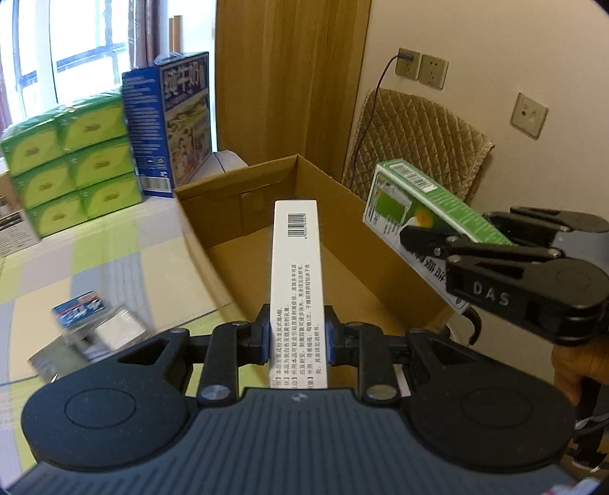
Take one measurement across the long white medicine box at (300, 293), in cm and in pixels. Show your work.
Real size: about 2.5 cm
Edge pixels: (270, 295), (323, 293)
Size in pixels = sqrt((323 - 270)^2 + (295 - 293)^2) = 53 px
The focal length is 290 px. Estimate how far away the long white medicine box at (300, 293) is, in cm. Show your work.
Depth = focal length * real size / size in pixels = 290 * 2.5 / 53 = 13.7 cm
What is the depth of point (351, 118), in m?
0.93
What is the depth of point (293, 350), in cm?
11.9
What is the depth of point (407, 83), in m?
0.70
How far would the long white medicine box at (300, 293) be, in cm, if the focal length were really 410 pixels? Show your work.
Depth = focal length * real size / size in pixels = 410 * 2.5 / 53 = 19.3 cm
